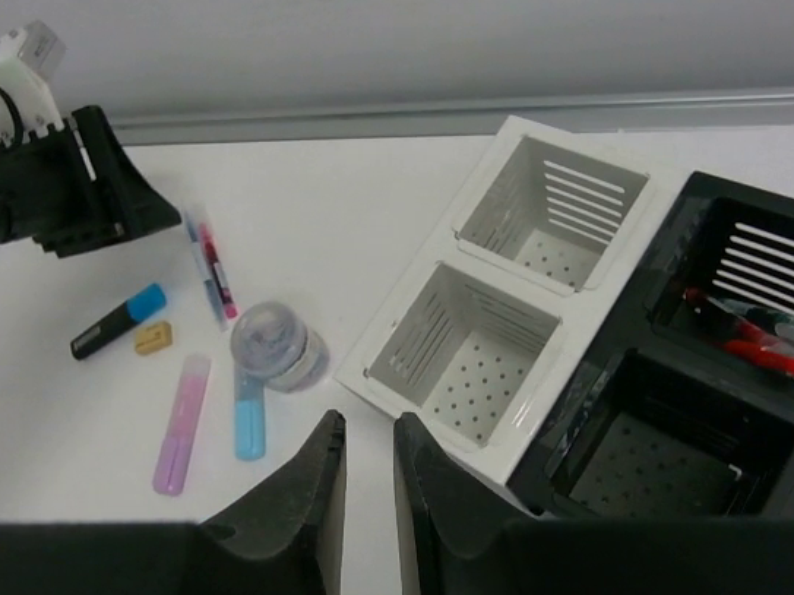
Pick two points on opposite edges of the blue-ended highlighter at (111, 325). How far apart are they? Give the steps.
Actual span ≈ 10.5 cm
Opposite edges: (72, 352), (162, 292)
Span in pixels = √((162 - 72)² + (352 - 292)²) = 108 px
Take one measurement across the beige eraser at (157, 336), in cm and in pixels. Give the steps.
Actual span ≈ 3.6 cm
Opposite edges: (135, 344), (171, 332)
Span in pixels = √((171 - 135)² + (344 - 332)²) = 38 px
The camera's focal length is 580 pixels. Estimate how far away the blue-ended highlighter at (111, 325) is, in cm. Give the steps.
Depth = focal length · actual span / span in pixels = 580 · 10.5 / 108 = 56.4 cm
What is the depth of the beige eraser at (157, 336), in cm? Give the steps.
Depth = focal length · actual span / span in pixels = 580 · 3.6 / 38 = 54.9 cm
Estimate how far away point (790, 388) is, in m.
0.24
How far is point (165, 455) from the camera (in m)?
0.47
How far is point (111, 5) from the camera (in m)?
0.57
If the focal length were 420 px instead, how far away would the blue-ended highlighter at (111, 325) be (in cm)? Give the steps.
Depth = focal length · actual span / span in pixels = 420 · 10.5 / 108 = 40.8 cm
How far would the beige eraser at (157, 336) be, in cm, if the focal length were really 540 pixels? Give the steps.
Depth = focal length · actual span / span in pixels = 540 · 3.6 / 38 = 51.2 cm
